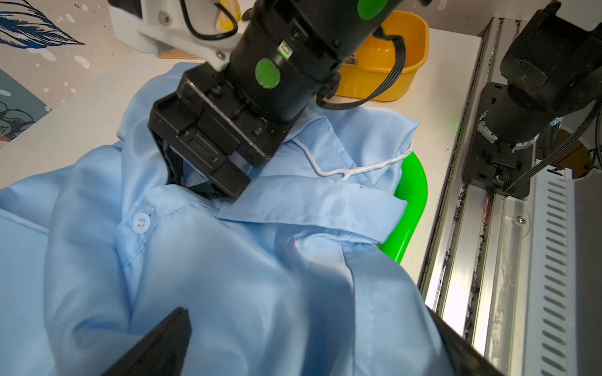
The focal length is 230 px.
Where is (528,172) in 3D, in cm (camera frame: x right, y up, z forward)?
(28.6, 1.8, 29.7)

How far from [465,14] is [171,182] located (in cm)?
67.6

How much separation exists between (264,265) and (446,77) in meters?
0.457

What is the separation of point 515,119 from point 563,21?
103mm

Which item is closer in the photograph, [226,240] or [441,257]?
[226,240]

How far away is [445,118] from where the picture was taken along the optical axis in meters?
0.374

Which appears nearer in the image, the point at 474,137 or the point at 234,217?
the point at 234,217

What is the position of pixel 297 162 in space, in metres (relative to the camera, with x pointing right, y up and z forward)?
(-0.003, 0.019, 0.187)

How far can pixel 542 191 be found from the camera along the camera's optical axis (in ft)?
0.980

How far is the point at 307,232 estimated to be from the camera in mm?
148

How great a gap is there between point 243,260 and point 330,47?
0.127m

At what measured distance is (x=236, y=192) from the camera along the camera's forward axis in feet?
0.481

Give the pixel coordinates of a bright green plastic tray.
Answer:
[409,198]

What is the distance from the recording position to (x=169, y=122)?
0.125 meters

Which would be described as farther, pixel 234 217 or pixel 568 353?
pixel 568 353

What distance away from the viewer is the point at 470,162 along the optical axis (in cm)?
31.9

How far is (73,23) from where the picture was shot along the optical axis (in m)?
0.476

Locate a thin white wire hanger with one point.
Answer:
(344,172)

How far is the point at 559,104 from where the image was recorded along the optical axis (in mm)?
234
